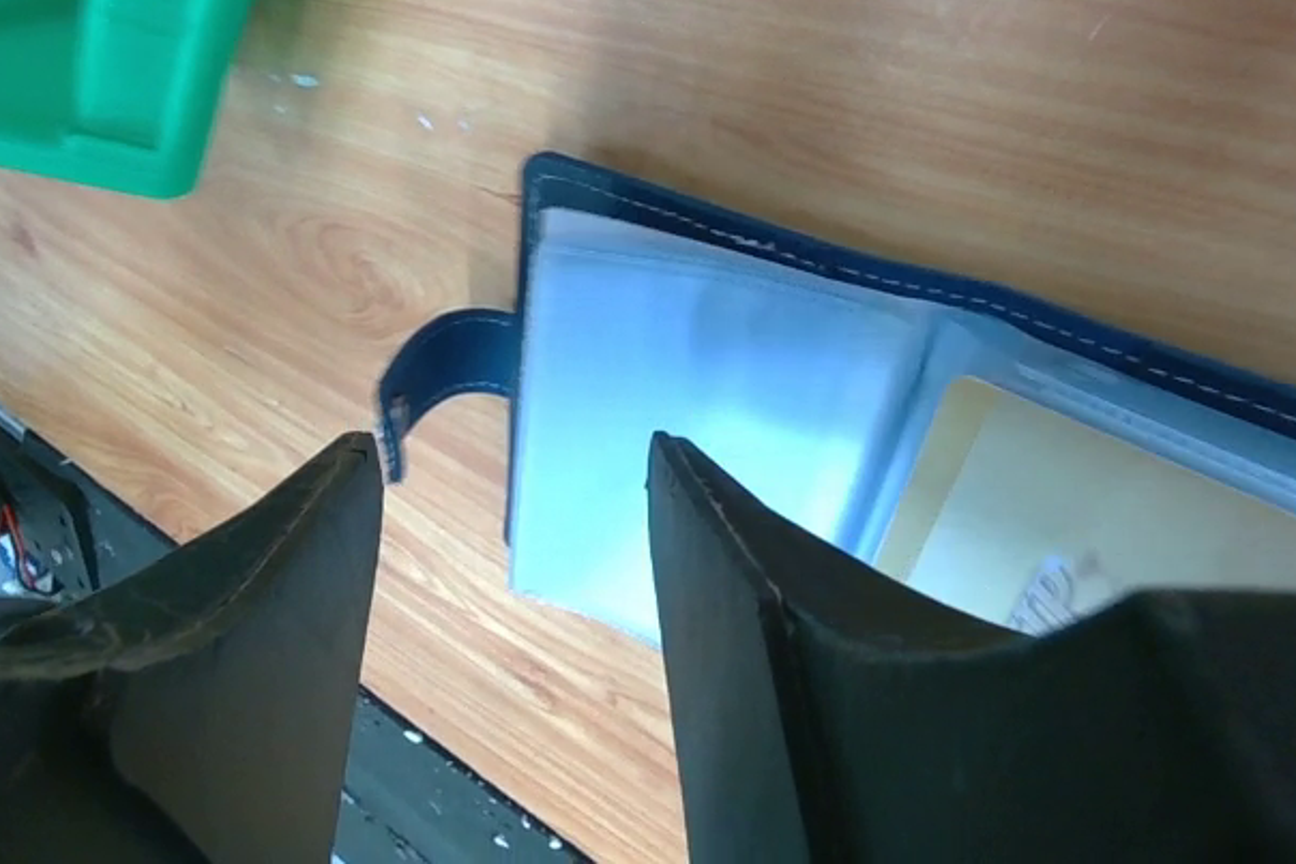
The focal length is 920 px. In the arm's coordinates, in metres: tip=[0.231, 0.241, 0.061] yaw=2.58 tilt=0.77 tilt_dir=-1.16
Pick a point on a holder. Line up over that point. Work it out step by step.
Holder: at (717, 371)
Going straight down, the gripper lands at: (562, 397)
Gap right in the picture ≈ 0.026 m
Gap up in the picture ≈ 0.011 m
Picture right, in the arm's axes = (cos(yaw), sin(yaw)) = (cos(2.58), sin(2.58)) = (-0.846, 0.533)
Picture up, in the arm's axes = (-sin(yaw), cos(yaw)) = (-0.533, -0.846)
Move = gap right · picture right + gap up · picture up = 0.026 · (-0.846, 0.533) + 0.011 · (-0.533, -0.846) = (-0.028, 0.005) m
Goal = tip + move = (0.231, 0.241) + (-0.028, 0.005) = (0.203, 0.246) m
Distance to move = √((-0.028)² + 0.005²) = 0.028 m
Lined up to begin with (within 0.02 m)? 0.028 ≥ 0.02, so no
